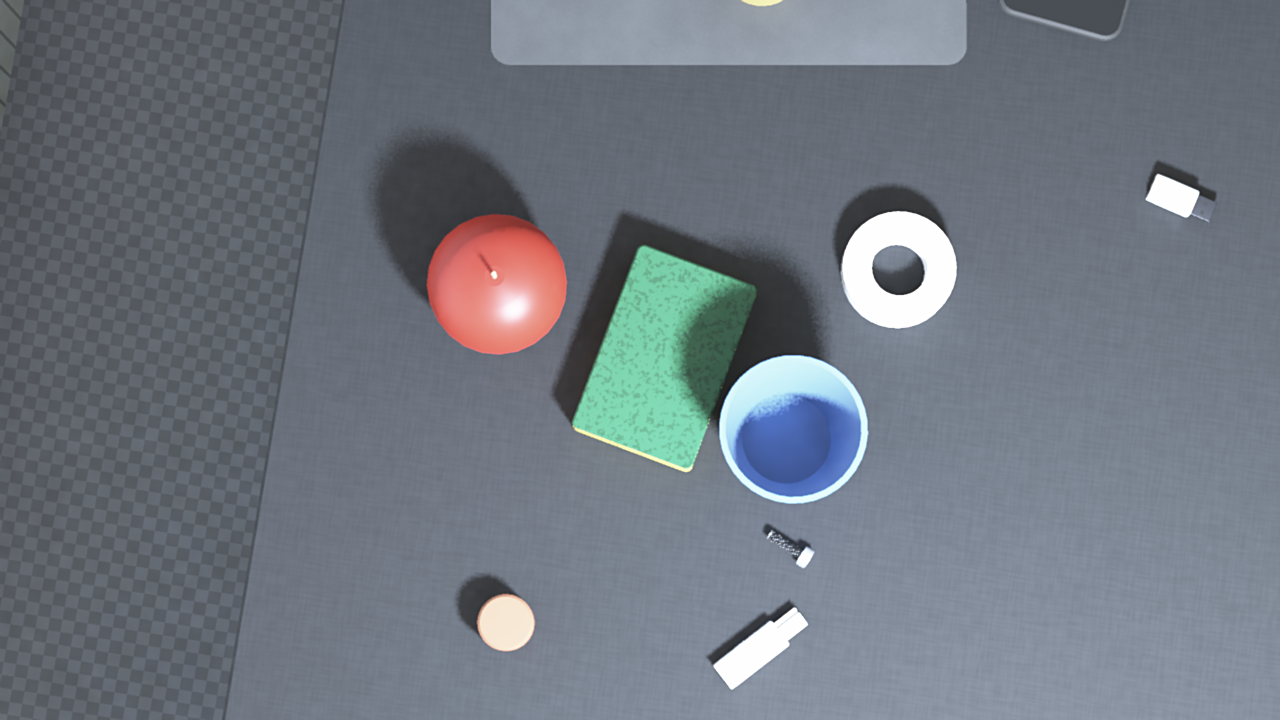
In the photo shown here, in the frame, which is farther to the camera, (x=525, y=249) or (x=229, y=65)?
(x=229, y=65)

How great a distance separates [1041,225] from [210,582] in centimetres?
87.7

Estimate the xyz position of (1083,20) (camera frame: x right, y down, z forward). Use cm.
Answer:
(25.2, -19.3, 184.0)

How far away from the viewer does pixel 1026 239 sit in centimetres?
183.6

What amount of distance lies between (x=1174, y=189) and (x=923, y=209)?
14.2 centimetres

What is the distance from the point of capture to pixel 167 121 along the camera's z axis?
2503 mm

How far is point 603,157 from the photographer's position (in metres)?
1.839

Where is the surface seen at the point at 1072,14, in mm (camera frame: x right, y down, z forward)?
(246, -197, 1840)

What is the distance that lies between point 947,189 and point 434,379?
310 mm

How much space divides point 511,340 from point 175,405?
763 mm

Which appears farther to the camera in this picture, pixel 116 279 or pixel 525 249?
pixel 116 279

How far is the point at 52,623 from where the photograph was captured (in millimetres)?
2464

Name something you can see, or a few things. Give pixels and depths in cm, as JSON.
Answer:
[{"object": "cylinder", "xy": [505, 622], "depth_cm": 179.0}]

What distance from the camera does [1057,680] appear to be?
71.31 inches

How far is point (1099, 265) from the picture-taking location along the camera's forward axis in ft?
6.019

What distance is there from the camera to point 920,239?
1816 millimetres

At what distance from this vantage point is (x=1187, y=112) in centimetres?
184.3
